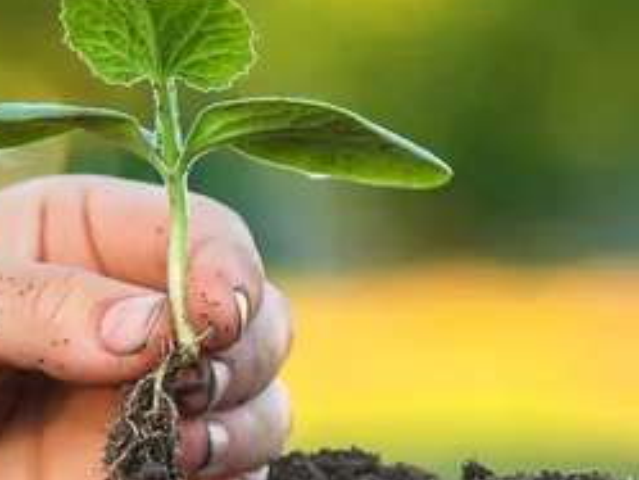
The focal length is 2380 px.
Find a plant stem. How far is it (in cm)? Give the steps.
Position in the image: (175, 214)
Opposite edges: (165, 80), (191, 358)
Size in pixels = √((191 - 165)² + (358 - 80)²) = 279 px
Actual size ≈ 5.8 cm
Distance = focal length · actual size / size in pixels = 2380 · 5.8 / 279 = 49.5 cm
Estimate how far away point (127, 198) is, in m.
0.622
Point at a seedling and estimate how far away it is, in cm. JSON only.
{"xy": [173, 155], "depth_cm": 49.3}
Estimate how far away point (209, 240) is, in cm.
56.6
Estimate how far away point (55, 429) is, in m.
0.637
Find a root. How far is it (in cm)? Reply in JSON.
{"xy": [155, 476], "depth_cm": 49.9}
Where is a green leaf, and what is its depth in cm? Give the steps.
Position in the image: (314, 142)
Opposite edges: (196, 119), (450, 168)
Size in pixels = √((450 - 196)² + (168 - 119)²) = 259 px
Actual size ≈ 5.4 cm
Distance = focal length · actual size / size in pixels = 2380 · 5.4 / 259 = 49.6 cm
